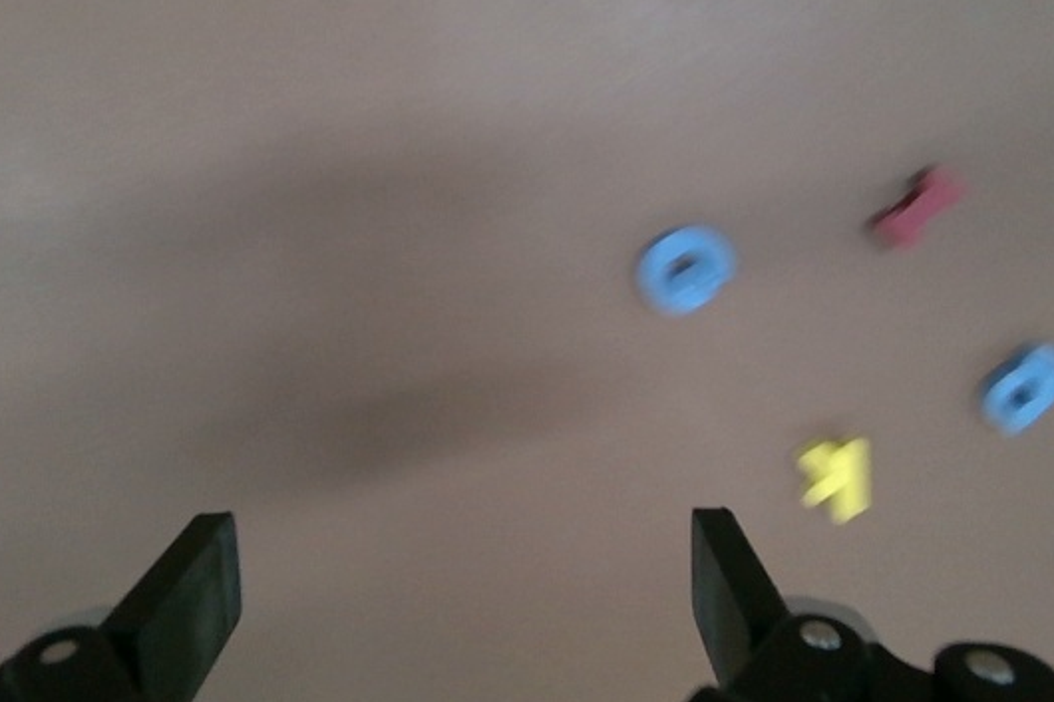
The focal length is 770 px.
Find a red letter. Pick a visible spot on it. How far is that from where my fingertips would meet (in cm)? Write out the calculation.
Where the fingertips would meet: at (467, 518), depth ≈ 16.4 cm
Red letter: at (915, 207), depth ≈ 30.2 cm
Ahead = object depth − fingertip depth = 30.2 − 16.4 = 13.8 cm
Right of the fingertips ≈ 16.8 cm
Down from the fingertips ≈ -7.2 cm
Distance = √(ahead² + right² + down²) = √(13.8² + 16.8² + (-7.2)²) = 22.9 cm
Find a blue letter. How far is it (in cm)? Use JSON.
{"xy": [685, 267], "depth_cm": 30.5}
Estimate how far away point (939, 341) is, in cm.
31.7
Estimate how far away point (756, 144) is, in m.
0.30
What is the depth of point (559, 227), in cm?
30.2
